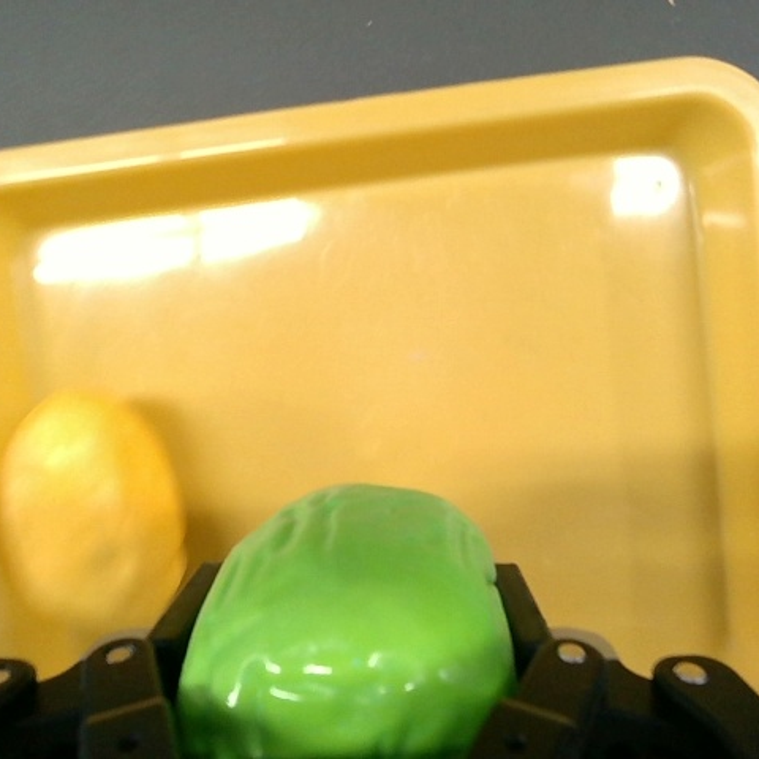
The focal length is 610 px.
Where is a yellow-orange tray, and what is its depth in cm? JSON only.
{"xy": [732, 394], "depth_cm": 23.9}
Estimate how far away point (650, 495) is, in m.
0.25
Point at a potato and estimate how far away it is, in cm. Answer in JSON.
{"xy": [86, 503], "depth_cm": 21.4}
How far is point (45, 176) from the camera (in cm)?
22.6
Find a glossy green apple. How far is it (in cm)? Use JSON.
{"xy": [340, 619], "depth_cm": 10.3}
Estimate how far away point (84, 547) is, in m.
0.21
